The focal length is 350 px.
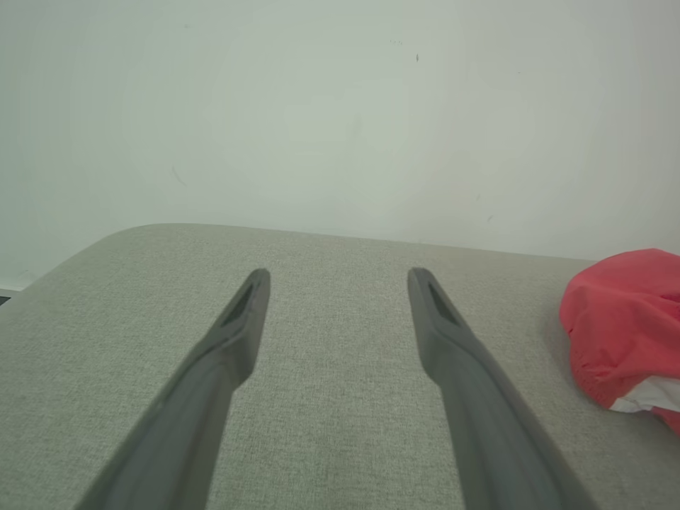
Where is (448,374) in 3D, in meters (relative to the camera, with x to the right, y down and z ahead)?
(0.025, 0.027, 0.077)

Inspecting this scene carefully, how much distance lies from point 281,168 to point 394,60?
0.255m

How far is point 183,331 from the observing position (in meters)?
0.278

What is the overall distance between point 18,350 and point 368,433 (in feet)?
0.919

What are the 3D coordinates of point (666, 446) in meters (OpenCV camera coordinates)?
(0.223, 0.130, 0.217)

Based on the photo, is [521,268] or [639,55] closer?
[521,268]

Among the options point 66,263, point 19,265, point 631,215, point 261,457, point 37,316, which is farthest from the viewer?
point 19,265

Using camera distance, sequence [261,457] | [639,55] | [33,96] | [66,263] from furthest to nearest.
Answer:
[33,96]
[639,55]
[66,263]
[261,457]

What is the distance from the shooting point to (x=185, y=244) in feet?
1.421

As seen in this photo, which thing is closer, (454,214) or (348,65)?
(348,65)

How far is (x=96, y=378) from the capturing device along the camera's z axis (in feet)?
0.763

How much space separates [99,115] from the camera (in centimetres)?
59.3

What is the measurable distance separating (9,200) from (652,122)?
120.1 centimetres

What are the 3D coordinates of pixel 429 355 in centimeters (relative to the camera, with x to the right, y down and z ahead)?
(2.3, 2.6, 8.5)

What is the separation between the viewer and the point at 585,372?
0.798ft

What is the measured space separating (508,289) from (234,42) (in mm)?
542

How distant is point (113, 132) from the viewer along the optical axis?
60.3 centimetres

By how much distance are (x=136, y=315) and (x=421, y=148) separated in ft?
1.650

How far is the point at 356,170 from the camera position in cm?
61.9

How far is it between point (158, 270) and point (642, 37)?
773mm

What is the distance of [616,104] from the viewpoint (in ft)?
1.839

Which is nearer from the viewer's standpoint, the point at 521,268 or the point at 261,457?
the point at 261,457

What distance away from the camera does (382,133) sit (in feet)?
1.947
